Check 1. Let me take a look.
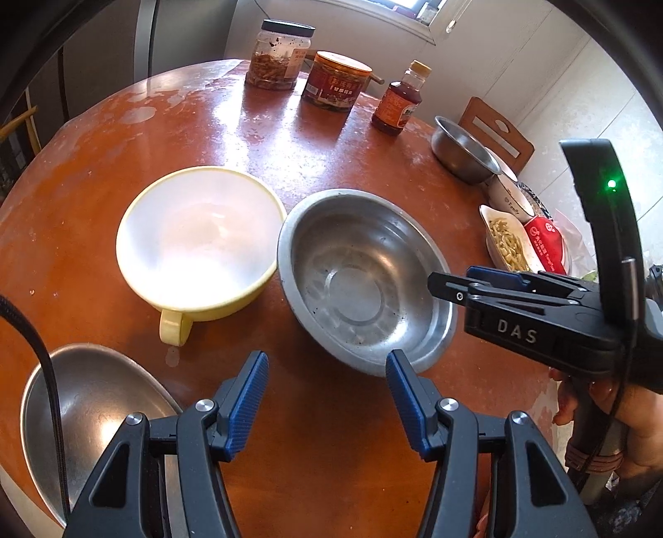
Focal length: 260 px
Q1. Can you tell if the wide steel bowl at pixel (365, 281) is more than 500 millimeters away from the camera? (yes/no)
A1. no

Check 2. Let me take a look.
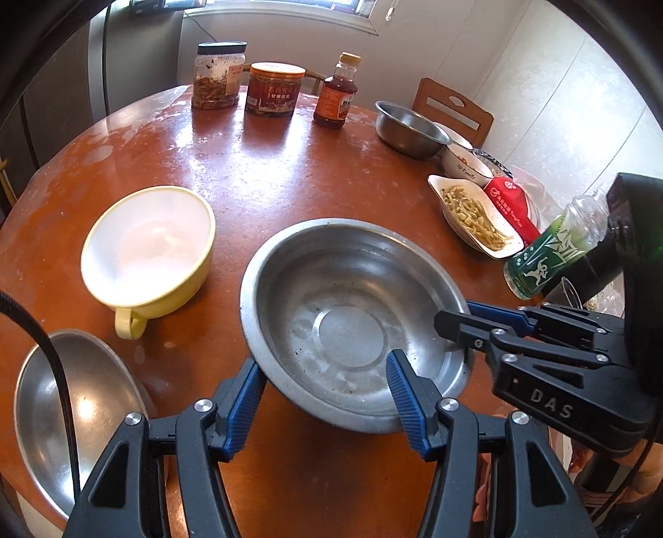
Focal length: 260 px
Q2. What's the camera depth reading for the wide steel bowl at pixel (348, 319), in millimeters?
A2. 176 millimeters

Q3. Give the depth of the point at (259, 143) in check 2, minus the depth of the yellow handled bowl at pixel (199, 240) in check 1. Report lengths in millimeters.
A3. 135 millimeters

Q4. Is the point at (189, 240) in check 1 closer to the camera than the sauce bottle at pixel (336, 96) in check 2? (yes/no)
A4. yes

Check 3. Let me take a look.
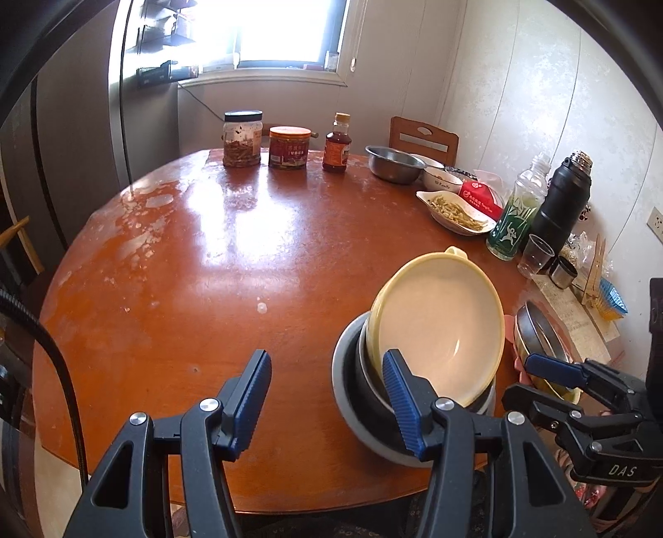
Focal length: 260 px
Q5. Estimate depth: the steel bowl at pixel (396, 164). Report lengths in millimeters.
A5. 548 millimeters

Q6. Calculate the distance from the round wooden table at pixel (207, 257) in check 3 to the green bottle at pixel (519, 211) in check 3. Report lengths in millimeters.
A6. 520 millimeters

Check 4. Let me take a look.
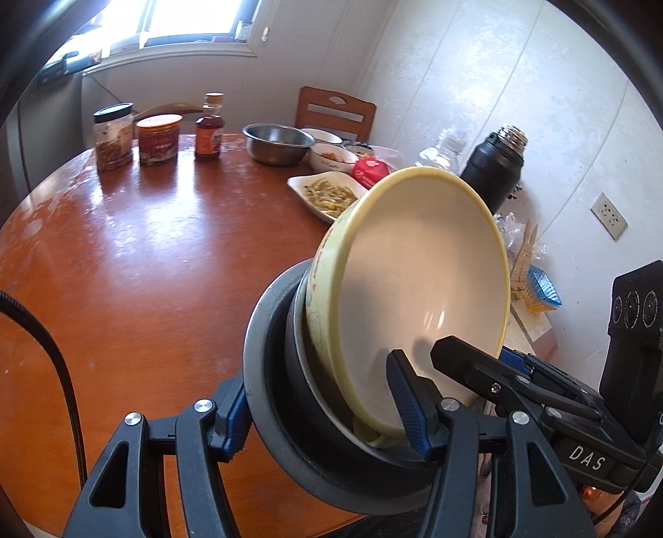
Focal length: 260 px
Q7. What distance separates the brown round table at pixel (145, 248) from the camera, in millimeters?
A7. 272 millimeters

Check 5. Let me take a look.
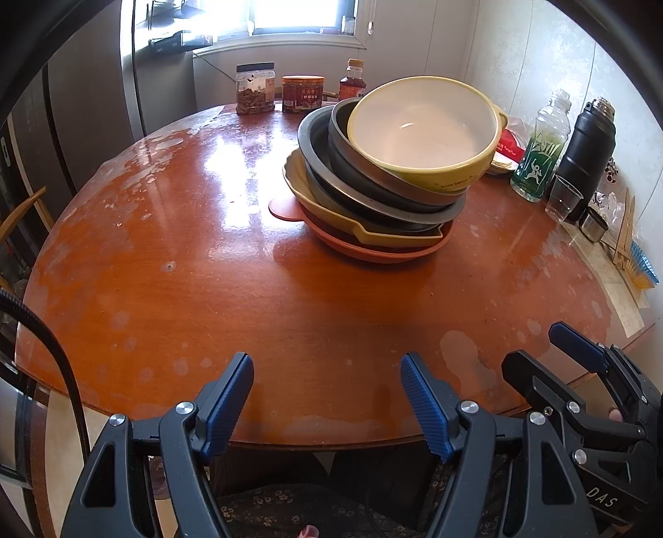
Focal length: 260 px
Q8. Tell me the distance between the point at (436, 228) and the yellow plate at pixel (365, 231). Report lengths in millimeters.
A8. 69 millimeters

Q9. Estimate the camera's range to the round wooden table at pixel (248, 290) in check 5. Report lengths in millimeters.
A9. 169 millimeters

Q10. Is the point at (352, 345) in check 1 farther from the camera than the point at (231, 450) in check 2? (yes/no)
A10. yes

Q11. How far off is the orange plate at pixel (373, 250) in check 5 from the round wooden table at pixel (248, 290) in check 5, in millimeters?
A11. 87 millimeters

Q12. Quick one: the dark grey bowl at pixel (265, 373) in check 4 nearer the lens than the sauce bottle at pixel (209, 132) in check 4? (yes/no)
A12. yes

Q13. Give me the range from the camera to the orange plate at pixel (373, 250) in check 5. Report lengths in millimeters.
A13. 160 millimeters

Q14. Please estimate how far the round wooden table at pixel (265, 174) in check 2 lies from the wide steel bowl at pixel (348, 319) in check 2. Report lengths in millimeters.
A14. 212 millimeters

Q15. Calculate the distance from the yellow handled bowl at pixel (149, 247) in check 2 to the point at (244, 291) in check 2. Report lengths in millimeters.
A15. 140 millimeters

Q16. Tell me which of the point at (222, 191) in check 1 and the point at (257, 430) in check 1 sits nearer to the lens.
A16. the point at (257, 430) in check 1

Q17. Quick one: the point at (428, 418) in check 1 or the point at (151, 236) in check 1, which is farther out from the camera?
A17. the point at (151, 236) in check 1

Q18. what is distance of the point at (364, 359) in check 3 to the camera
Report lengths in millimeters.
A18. 162 millimeters

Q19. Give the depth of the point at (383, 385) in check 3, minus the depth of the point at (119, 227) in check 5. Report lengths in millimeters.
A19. -55 millimeters

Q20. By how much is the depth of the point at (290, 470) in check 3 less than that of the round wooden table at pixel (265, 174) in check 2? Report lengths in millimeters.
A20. 126 millimeters

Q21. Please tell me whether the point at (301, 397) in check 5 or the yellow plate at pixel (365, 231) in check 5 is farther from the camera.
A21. the yellow plate at pixel (365, 231) in check 5

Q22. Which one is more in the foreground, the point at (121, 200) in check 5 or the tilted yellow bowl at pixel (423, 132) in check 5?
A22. the tilted yellow bowl at pixel (423, 132) in check 5

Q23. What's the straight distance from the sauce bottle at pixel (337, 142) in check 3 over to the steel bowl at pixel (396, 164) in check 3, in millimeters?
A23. 151 millimeters

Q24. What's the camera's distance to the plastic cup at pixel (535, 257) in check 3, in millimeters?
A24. 366 millimeters

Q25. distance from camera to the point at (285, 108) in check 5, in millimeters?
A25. 491 millimeters

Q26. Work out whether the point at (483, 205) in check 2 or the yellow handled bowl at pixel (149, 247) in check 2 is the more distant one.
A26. the point at (483, 205) in check 2

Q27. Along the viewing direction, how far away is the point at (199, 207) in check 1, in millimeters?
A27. 170 millimeters

